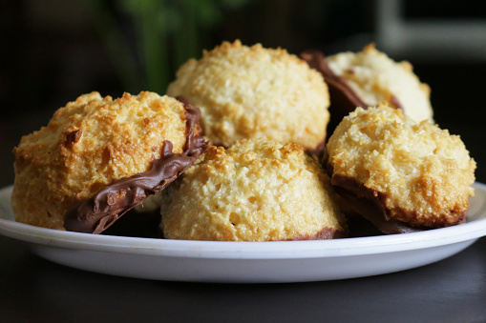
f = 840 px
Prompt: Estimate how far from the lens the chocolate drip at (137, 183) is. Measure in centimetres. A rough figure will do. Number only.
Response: 21

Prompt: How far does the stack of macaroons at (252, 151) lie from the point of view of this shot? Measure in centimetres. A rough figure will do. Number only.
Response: 23

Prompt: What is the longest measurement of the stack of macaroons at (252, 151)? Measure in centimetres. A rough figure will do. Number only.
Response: 12

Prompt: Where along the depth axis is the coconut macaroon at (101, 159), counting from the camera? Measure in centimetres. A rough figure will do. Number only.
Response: 22

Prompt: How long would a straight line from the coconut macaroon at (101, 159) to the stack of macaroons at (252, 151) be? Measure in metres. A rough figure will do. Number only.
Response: 0.04

